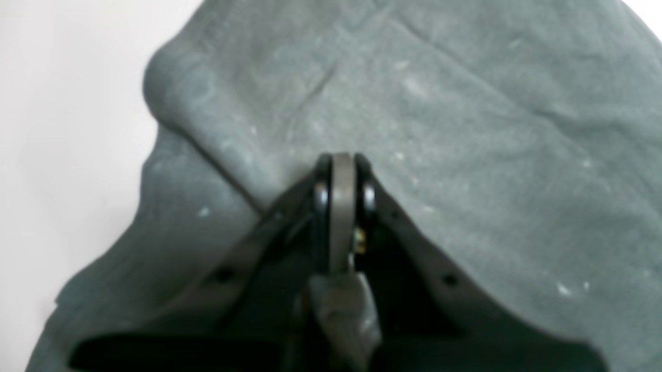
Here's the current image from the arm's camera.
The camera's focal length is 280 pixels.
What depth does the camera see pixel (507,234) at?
Approximately 136 mm.
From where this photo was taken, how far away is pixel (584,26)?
It's about 133 mm away.
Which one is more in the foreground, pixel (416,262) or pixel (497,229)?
Pixel (416,262) sits closer.
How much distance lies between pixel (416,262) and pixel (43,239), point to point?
My estimate is 178 mm.
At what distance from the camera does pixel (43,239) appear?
Around 136 mm.
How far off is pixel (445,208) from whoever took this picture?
134 mm from the camera.
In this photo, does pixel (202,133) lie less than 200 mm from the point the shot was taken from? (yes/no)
yes
